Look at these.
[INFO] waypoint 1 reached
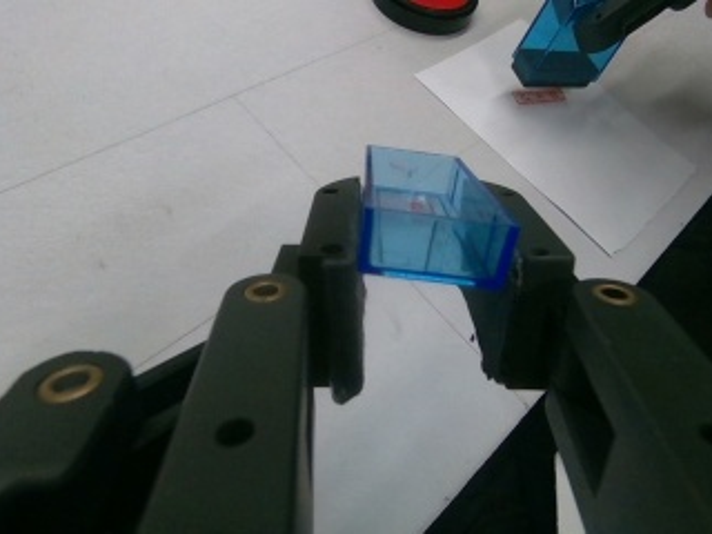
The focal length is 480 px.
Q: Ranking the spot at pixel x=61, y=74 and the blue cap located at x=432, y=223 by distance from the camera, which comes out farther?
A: spot at pixel x=61, y=74
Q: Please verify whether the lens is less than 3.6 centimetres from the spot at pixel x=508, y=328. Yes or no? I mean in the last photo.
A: no
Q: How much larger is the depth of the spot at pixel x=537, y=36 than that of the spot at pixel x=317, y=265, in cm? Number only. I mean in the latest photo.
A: 16.3
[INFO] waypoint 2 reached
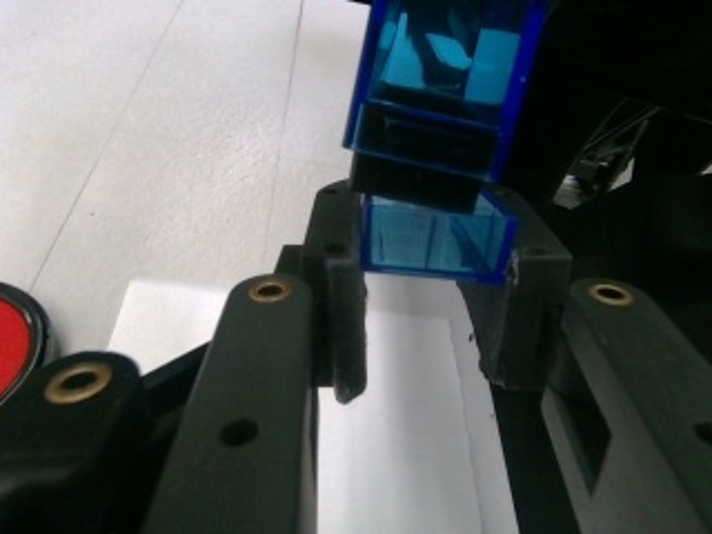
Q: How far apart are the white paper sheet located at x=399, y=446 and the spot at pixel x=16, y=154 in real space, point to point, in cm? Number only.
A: 23.4
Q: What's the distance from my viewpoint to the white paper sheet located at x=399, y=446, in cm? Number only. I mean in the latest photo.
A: 19.4
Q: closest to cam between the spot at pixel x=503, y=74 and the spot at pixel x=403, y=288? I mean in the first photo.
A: spot at pixel x=403, y=288
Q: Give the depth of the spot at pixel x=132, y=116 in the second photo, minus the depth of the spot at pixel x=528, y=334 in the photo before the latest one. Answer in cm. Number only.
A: 20.1
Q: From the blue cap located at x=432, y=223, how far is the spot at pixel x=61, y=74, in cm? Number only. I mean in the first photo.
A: 22.4
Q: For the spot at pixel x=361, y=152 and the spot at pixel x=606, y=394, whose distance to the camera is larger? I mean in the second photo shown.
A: spot at pixel x=361, y=152
